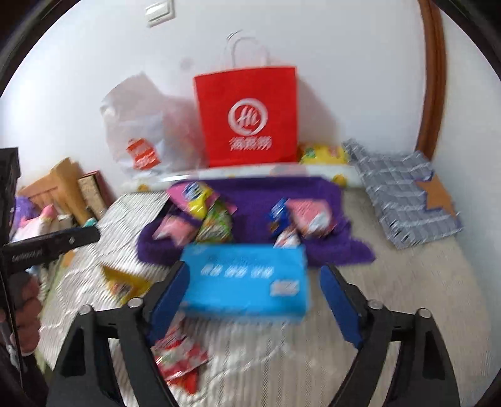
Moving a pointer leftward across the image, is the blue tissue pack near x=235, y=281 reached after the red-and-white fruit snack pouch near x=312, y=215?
yes
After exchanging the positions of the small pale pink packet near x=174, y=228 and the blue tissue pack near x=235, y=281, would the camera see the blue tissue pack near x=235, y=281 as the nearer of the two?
no
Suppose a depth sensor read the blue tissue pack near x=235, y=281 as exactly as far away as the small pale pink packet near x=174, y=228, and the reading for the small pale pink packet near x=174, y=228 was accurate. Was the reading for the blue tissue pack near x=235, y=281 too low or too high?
too high
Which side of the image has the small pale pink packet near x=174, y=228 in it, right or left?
left
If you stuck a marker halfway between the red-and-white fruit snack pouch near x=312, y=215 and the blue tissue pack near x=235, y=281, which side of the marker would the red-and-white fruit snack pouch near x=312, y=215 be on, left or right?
right
